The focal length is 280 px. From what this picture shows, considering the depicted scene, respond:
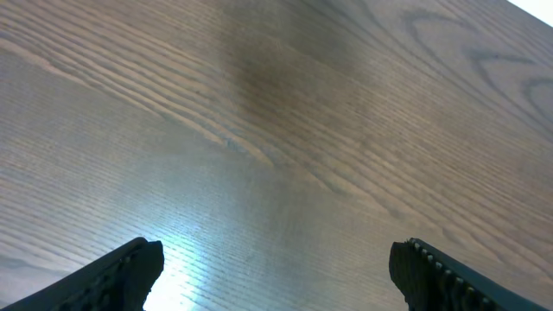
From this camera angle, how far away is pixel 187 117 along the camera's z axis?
31.7 cm

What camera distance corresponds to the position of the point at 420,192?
1.192 feet

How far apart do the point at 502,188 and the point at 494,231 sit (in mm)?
61

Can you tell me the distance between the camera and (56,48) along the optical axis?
297mm

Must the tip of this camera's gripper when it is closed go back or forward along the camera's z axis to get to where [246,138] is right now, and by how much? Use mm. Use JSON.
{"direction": "forward", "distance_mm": 232}

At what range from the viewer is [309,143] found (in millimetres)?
340

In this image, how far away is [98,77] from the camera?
303mm

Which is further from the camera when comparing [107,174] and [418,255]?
[107,174]

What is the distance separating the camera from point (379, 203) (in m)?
0.353

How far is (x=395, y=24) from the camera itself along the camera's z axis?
1.202ft

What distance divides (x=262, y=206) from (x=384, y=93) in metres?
0.210

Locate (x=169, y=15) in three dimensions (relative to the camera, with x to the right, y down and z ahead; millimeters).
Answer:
(-124, -161, 318)

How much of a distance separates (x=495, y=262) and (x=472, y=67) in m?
0.268

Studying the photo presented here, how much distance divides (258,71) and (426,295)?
11.65 inches

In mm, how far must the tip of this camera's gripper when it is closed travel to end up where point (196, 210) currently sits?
240

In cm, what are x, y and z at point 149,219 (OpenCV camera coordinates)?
(-14.2, 7.0, 30.6)

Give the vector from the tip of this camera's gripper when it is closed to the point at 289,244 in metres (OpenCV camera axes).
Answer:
(0.014, 0.072, 0.236)

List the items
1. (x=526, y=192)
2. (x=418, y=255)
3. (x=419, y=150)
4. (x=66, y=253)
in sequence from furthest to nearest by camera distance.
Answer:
1. (x=526, y=192)
2. (x=419, y=150)
3. (x=66, y=253)
4. (x=418, y=255)

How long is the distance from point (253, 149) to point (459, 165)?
0.277 m

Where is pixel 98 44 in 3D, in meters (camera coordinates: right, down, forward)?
(-0.197, -0.122, 0.304)

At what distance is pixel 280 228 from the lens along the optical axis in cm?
33.0

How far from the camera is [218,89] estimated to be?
12.77 inches

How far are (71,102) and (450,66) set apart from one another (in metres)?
0.467

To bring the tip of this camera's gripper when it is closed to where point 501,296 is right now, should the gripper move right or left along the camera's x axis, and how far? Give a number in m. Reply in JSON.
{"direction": "right", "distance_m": 0.049}

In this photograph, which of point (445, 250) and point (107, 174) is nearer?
point (107, 174)

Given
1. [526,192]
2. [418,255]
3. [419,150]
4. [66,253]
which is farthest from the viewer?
[526,192]

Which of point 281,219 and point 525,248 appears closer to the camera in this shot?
point 281,219
